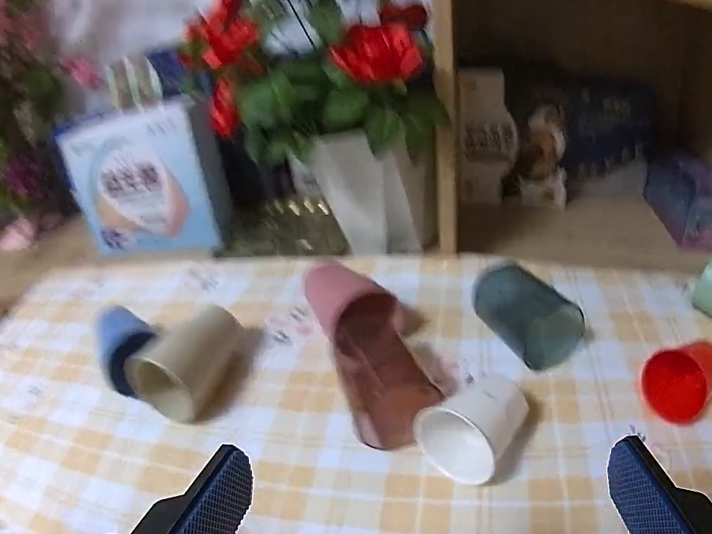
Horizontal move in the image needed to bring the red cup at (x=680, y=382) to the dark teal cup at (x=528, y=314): left.
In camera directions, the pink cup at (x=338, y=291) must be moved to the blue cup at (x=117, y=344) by 21 cm to the left, 5 cm down and 5 cm back.
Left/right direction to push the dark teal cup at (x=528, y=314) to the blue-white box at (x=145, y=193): left.
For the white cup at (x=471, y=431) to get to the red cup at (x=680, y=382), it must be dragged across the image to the right.
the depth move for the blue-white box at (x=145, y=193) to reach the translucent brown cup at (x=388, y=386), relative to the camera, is closer
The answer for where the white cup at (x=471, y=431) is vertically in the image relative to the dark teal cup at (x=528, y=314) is down.
